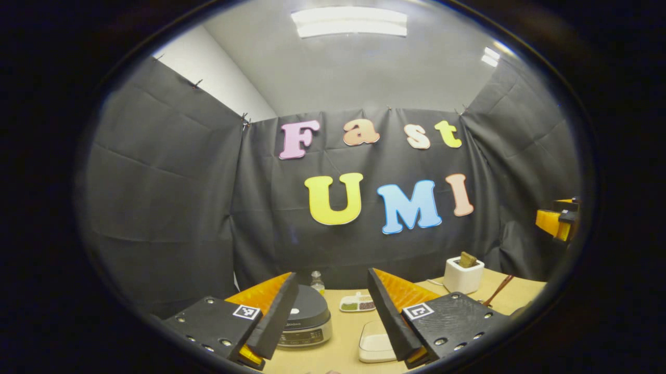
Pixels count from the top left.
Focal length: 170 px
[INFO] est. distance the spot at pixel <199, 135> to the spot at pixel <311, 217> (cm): 99
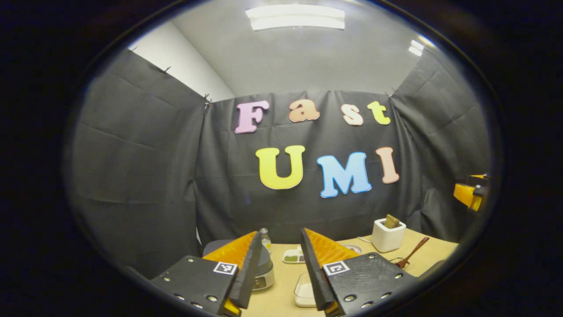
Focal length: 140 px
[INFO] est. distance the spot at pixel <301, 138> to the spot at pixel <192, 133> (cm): 97
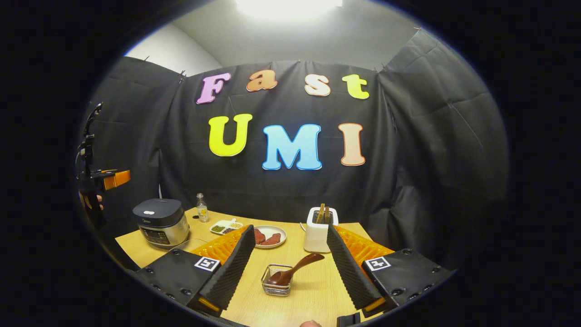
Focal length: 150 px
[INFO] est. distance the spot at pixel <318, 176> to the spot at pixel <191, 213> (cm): 91
